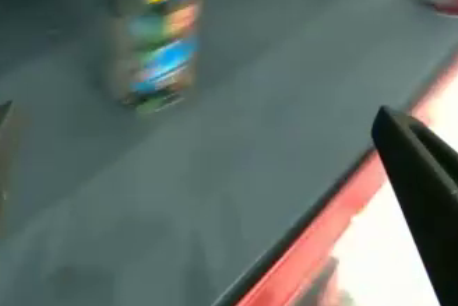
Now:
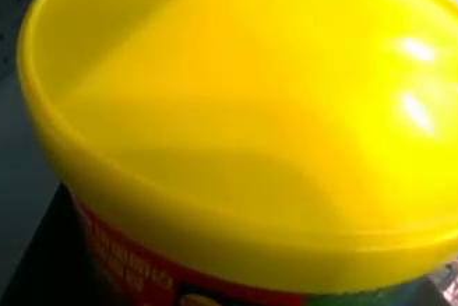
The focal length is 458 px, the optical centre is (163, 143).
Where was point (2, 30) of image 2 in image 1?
out of view
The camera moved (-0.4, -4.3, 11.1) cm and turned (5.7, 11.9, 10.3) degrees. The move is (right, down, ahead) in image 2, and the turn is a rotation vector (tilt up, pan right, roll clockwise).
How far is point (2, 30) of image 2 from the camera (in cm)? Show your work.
In image 1: out of view, so can't triangulate
Estimated depth ≈ 37.2 cm
